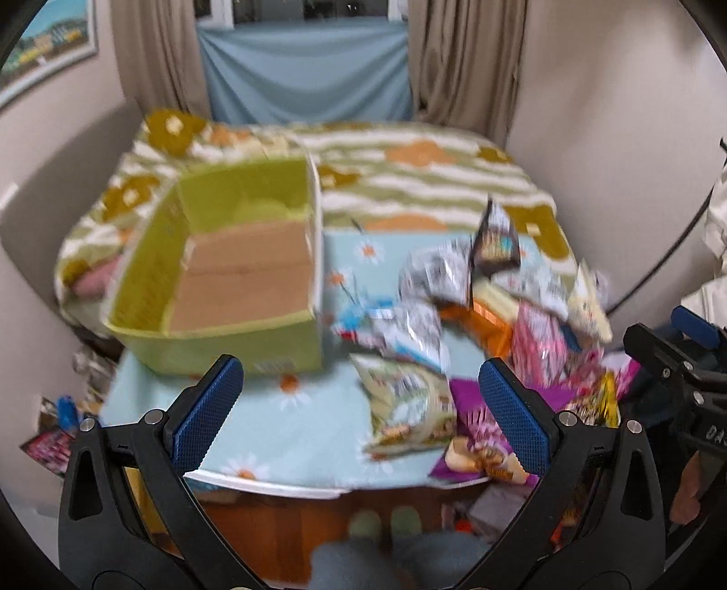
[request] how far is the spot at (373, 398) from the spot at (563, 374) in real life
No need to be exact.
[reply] They're about 11 inches apart.
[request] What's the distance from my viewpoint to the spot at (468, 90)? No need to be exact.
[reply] 46 inches, roughly.
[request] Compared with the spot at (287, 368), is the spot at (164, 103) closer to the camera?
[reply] no
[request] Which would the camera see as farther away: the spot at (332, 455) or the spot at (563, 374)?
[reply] The spot at (563, 374), by depth.
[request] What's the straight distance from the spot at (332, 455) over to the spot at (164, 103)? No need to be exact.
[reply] Just about 69 inches.
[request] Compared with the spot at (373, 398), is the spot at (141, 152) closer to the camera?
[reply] no
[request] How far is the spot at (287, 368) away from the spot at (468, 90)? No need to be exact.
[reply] Roughly 60 inches.
